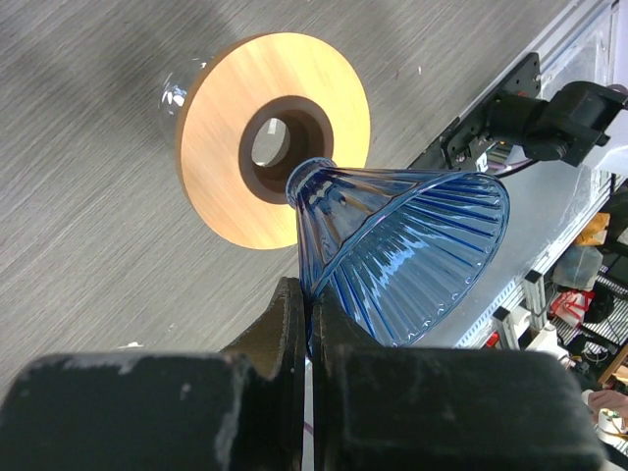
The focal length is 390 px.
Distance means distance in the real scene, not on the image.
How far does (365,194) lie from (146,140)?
241mm

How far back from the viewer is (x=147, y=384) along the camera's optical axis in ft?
0.11

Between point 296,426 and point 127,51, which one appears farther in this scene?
point 127,51

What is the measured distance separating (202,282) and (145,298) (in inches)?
2.19

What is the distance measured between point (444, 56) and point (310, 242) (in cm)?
41.2

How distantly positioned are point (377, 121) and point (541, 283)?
25.82 inches

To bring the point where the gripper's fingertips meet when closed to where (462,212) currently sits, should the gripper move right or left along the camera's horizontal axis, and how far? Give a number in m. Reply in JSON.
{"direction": "right", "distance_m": 0.064}

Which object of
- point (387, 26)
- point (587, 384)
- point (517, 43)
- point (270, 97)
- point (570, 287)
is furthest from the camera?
point (570, 287)

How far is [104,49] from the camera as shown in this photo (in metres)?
0.27

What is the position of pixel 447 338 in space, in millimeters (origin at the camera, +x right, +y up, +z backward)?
(265, -200, -766)

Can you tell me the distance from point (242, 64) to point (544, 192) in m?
0.74

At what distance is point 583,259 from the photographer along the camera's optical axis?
3117 mm

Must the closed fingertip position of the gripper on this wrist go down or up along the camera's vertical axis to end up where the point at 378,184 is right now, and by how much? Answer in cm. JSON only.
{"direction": "up", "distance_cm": 3.6}

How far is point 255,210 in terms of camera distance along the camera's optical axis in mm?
218

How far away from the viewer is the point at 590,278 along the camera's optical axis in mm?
3091

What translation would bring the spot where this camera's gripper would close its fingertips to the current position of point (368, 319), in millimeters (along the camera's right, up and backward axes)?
(27, -18, -24)

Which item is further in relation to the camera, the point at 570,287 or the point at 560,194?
the point at 570,287

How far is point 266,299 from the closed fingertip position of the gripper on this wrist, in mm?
313

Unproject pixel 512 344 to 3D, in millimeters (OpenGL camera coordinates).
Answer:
(480, -260, -928)

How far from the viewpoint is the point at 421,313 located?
0.18 m

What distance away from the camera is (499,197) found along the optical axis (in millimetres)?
145

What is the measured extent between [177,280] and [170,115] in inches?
6.13

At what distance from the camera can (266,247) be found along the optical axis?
234mm

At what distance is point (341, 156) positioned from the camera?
23.8cm

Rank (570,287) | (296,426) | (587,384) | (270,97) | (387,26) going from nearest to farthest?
(296,426) → (270,97) → (387,26) → (587,384) → (570,287)

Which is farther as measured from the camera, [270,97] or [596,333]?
[596,333]

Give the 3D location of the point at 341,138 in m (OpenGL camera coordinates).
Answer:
(0.016, 0.059, -0.232)
